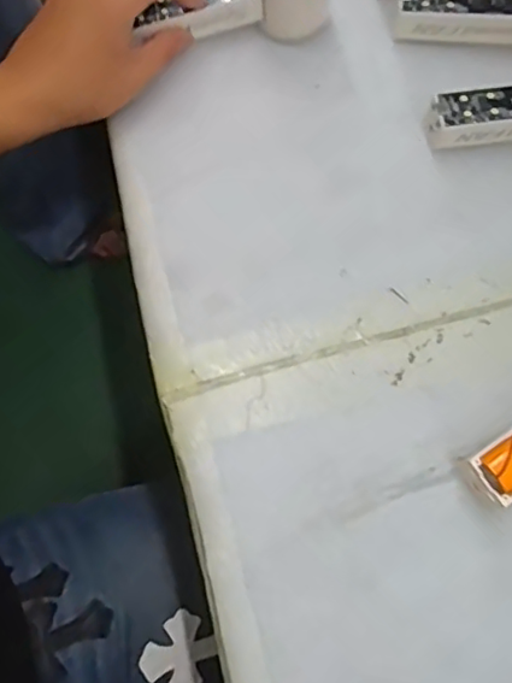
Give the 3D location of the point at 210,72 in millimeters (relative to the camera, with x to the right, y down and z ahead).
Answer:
(-31, -184, 440)

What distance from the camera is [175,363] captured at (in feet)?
1.25

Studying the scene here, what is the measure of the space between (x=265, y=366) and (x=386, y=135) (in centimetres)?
18.7

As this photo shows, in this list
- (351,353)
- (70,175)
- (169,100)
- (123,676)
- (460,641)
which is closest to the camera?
(460,641)

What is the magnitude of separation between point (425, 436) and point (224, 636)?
143mm

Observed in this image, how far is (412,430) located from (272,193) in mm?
166

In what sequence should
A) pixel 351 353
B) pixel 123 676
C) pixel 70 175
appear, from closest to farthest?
pixel 351 353 → pixel 123 676 → pixel 70 175

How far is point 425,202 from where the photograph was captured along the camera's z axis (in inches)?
16.91

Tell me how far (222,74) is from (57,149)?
66.6 cm

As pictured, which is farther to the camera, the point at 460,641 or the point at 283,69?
the point at 283,69

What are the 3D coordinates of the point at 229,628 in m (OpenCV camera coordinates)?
(-0.014, 0.137, 0.348)

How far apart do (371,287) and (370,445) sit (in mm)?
92

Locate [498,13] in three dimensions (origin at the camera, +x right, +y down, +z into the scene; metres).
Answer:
(0.160, -0.216, 0.431)

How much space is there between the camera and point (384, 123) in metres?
0.45

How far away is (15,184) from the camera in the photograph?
1.04 m

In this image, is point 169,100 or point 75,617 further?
point 75,617

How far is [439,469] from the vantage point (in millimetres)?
374

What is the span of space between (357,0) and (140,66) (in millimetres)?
182

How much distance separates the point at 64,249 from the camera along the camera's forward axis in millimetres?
1137

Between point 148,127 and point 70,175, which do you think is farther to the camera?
point 70,175

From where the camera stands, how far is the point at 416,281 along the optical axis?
40.6 cm

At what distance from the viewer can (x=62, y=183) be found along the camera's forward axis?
106.8 cm

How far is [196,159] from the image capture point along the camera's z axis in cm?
42.2
